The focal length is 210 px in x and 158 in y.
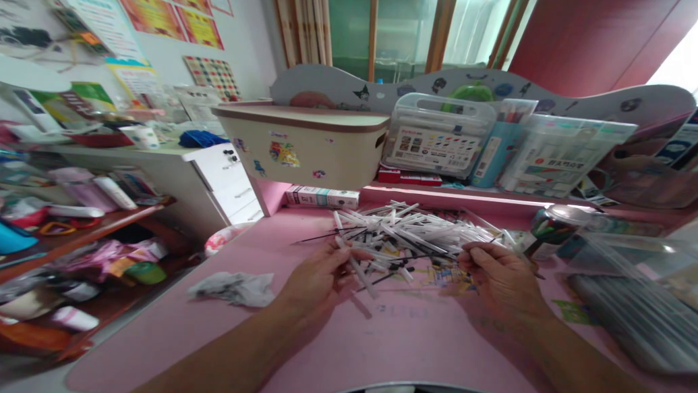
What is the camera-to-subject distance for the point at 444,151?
13.25 inches

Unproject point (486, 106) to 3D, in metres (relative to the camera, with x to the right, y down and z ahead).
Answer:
(0.216, -0.190, 0.299)

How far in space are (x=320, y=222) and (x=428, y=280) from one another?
0.273m

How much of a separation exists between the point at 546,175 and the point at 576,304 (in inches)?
10.63

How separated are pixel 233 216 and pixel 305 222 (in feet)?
2.506

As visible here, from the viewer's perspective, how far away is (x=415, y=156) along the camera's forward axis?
35.5 cm

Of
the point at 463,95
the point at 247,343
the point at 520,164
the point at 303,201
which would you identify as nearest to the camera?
the point at 247,343

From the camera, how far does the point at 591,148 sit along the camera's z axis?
0.796 feet

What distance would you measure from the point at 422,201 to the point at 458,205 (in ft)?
0.299

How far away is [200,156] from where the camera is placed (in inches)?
33.85

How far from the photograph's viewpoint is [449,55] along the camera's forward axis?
263.3 centimetres

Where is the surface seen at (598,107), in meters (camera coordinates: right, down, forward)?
(0.420, -0.200, 0.286)

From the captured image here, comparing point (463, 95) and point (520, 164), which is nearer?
point (520, 164)

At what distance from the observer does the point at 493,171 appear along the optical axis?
33.5cm

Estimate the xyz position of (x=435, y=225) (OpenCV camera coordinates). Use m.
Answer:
(0.185, 0.083, 0.422)

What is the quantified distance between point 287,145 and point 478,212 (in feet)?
1.607

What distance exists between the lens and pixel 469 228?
400 millimetres

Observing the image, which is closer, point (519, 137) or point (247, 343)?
point (247, 343)

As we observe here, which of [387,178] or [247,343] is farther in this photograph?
[387,178]

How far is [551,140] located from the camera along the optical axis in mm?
256

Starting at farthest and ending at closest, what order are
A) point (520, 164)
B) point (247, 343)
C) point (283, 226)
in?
1. point (283, 226)
2. point (520, 164)
3. point (247, 343)

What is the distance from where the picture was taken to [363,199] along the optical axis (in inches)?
21.45

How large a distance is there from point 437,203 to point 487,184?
0.167m
